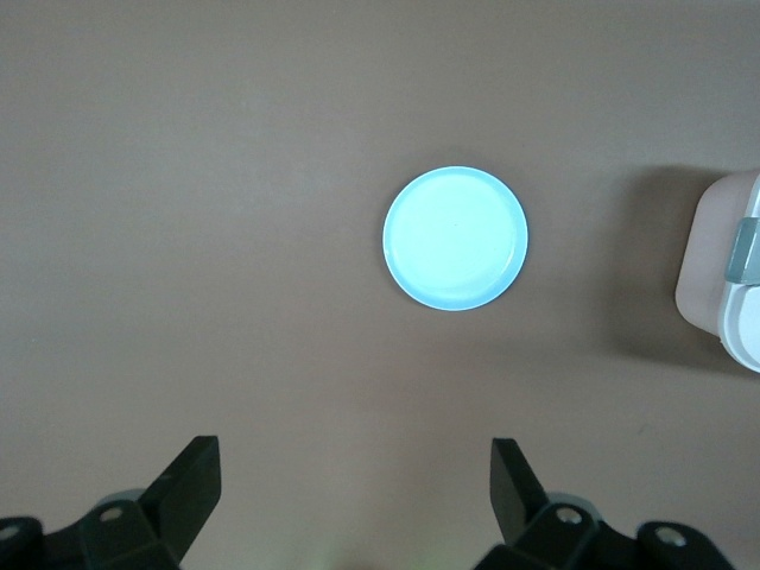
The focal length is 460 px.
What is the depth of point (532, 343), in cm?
62.7
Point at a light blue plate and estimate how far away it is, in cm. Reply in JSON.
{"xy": [455, 232], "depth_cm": 60.6}
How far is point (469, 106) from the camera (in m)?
0.587
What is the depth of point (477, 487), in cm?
66.3
